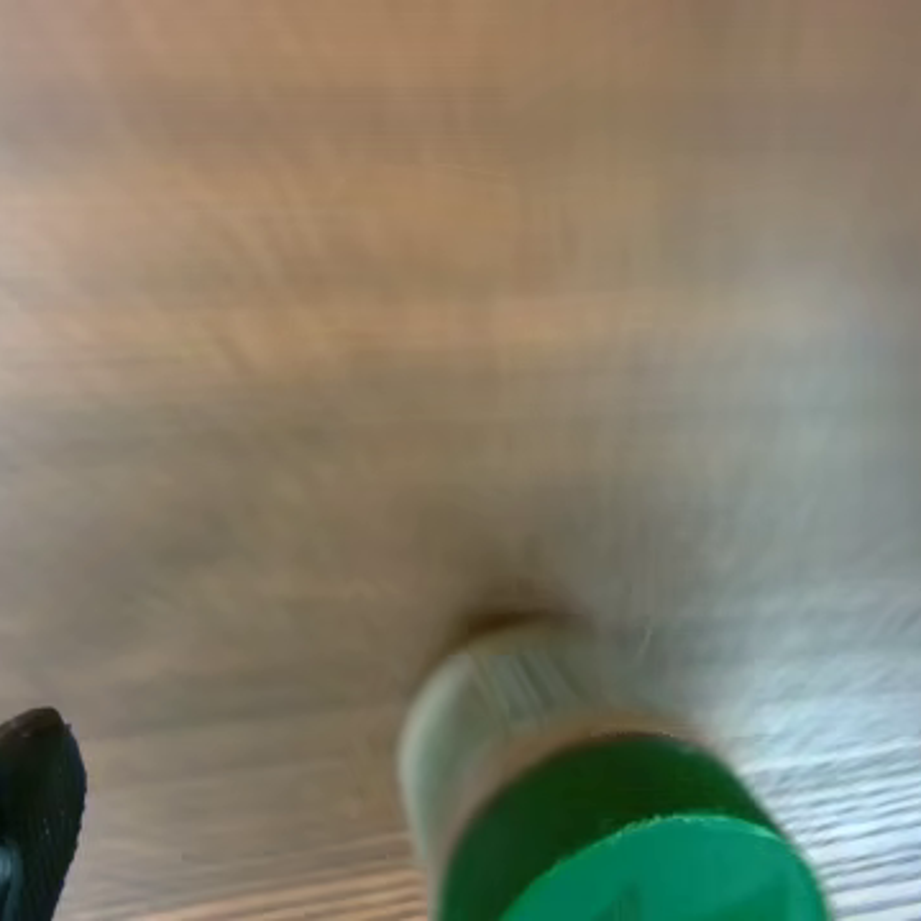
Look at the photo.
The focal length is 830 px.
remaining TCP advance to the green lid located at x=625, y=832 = 2 centimeters
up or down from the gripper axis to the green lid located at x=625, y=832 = down
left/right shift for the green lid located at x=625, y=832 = 2 centimeters right
